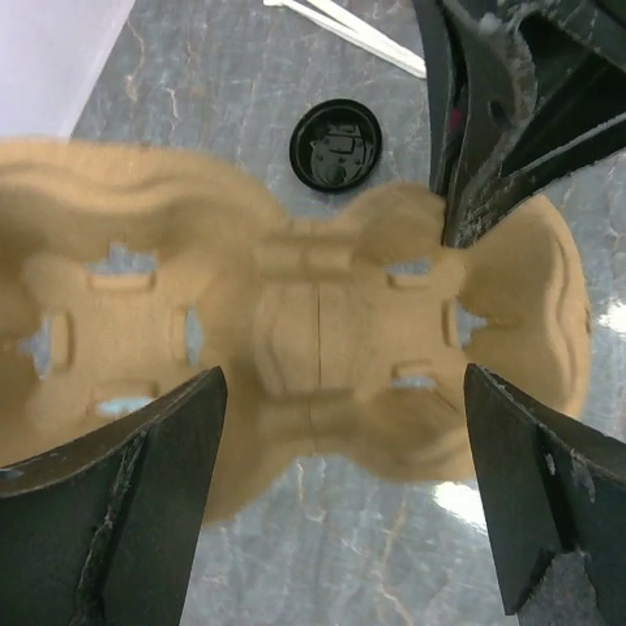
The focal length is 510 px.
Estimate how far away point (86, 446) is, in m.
0.089
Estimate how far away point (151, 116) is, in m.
0.565
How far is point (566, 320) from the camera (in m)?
0.185
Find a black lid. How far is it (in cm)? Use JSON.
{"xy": [337, 140], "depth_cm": 48.9}
